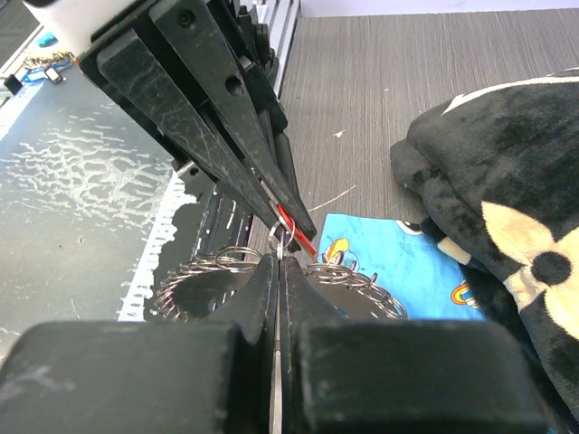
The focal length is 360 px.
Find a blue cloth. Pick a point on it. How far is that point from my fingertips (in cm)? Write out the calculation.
Where the fingertips would meet: at (279, 263), depth ≈ 14.9 cm
Blue cloth: at (419, 275), depth ≈ 39.2 cm
Forward = object depth − fingertip depth = 39.2 − 14.9 = 24.3 cm
Right of the fingertips ≈ 15.1 cm
Down from the fingertips ≈ 4.2 cm
Total distance = √(forward² + right² + down²) = √(24.3² + 15.1² + 4.2²) = 28.9 cm
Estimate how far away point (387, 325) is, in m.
0.04
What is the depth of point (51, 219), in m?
0.49
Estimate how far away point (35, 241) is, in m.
0.47
